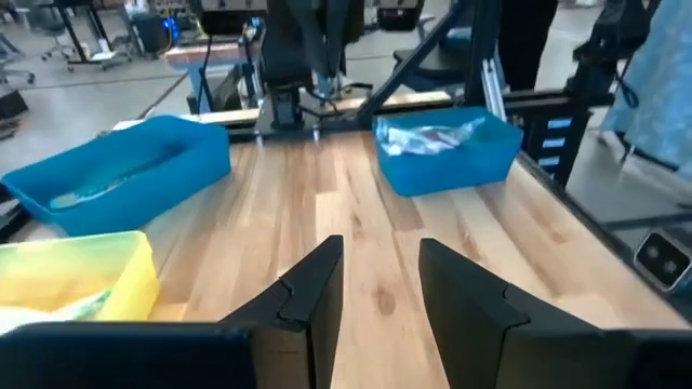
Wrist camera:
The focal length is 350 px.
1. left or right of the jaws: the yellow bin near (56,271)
left
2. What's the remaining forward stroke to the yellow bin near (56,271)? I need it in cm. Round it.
22
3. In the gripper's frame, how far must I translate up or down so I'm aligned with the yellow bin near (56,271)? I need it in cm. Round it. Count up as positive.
-14
